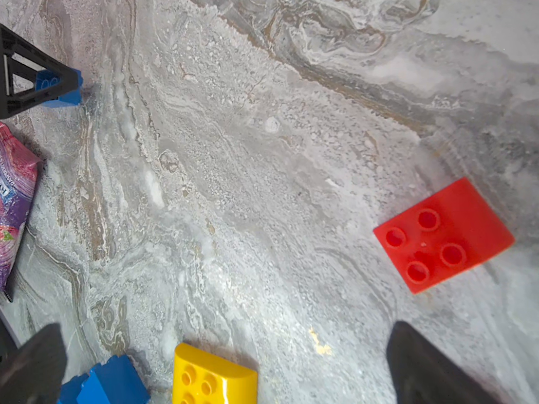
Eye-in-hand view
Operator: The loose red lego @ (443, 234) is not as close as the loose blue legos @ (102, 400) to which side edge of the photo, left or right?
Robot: left
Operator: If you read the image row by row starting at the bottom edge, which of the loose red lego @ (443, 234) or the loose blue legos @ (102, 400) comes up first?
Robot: the loose blue legos
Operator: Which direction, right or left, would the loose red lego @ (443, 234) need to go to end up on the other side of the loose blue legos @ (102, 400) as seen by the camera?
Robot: left
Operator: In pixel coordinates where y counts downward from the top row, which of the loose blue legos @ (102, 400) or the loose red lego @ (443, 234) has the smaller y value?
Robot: the loose red lego
